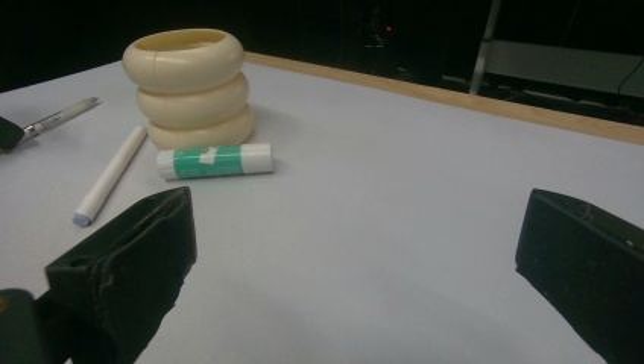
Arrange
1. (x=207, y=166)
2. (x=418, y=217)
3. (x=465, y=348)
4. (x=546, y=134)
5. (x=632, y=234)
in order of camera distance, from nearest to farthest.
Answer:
(x=632, y=234) → (x=465, y=348) → (x=418, y=217) → (x=207, y=166) → (x=546, y=134)

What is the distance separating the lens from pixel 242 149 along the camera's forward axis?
11.09 inches

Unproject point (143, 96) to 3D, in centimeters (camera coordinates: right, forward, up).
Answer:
(-15.4, 28.3, 7.3)

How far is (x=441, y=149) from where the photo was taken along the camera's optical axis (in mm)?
317

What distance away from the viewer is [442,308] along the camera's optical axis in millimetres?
185

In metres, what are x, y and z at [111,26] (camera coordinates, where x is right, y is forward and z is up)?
(-0.432, 0.674, 0.319)

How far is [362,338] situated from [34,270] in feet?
0.703

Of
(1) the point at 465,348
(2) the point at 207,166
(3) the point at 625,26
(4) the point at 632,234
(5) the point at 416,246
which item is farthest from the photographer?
(3) the point at 625,26

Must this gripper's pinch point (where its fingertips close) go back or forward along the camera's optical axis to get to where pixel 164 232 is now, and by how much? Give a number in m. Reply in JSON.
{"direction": "back", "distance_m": 0.042}

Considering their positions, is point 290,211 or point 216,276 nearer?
point 216,276

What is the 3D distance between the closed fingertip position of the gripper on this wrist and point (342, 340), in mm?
98

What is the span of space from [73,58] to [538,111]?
79.5 centimetres

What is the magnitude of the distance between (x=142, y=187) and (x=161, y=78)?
0.308ft

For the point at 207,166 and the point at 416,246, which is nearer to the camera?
the point at 416,246

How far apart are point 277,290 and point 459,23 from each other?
1.769 metres

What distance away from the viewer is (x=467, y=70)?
1.697m

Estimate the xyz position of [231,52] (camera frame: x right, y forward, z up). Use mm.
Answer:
(-77, 281, 110)

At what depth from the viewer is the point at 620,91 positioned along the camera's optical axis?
1.318 meters

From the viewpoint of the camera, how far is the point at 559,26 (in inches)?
55.89

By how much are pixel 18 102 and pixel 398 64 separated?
6.082ft

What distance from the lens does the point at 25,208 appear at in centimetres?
26.5

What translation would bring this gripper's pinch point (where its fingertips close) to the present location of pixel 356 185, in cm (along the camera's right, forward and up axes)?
(2.0, 16.4, 0.3)

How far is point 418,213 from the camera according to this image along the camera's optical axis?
0.813 feet

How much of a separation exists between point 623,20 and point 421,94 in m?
1.458

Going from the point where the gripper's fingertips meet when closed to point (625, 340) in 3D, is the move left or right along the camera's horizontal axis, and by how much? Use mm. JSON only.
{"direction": "right", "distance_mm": 49}

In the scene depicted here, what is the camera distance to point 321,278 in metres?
0.204
